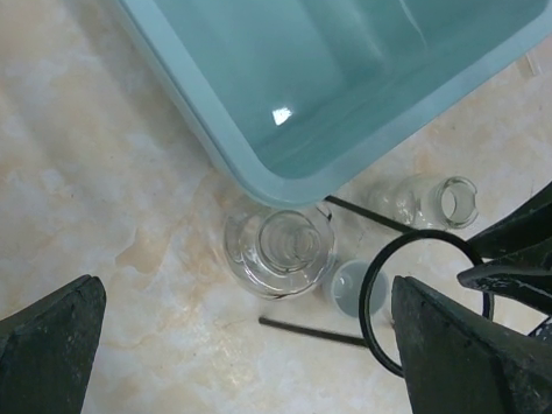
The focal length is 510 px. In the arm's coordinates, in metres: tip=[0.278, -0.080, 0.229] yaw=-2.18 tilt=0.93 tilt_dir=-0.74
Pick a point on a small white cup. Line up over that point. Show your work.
Small white cup: at (341, 283)
Spot straight below the gripper: (192, 267)
Offset right in the picture ≈ 0.106 m
Offset up in the picture ≈ -0.011 m
Picture right, in the arm's axes = (cos(yaw), sin(yaw)) = (cos(-2.18), sin(-2.18)) = (-0.572, -0.820)
Picture up, in the arm's axes = (-sin(yaw), cos(yaw)) = (0.820, -0.572)
Move = offset right · picture right + offset up · picture up = 0.106 · (-0.572, -0.820) + (-0.011) · (0.820, -0.572) = (-0.070, -0.081) m
Goal = tip + move = (0.278, -0.080) + (-0.070, -0.081) = (0.208, -0.161) m
Length of the move = √((-0.070)² + (-0.081)²) = 0.107 m
Already lined up (within 0.02 m)? 0.107 ≥ 0.02, so no
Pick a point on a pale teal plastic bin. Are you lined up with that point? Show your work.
Pale teal plastic bin: at (315, 44)
Spot straight below the gripper: (192, 267)
Offset right in the picture ≈ 0.092 m
Offset up in the picture ≈ 0.170 m
Picture right, in the arm's axes = (cos(yaw), sin(yaw)) = (cos(-2.18), sin(-2.18)) = (-0.572, -0.820)
Picture up, in the arm's axes = (-sin(yaw), cos(yaw)) = (0.820, -0.572)
Move = offset right · picture right + offset up · picture up = 0.092 · (-0.572, -0.820) + 0.170 · (0.820, -0.572) = (0.087, -0.173) m
Goal = tip + move = (0.278, -0.080) + (0.087, -0.173) = (0.365, -0.253) m
Length of the move = √(0.087² + (-0.173)²) = 0.194 m
Lined up (within 0.02 m)? 0.194 ≥ 0.02, so no
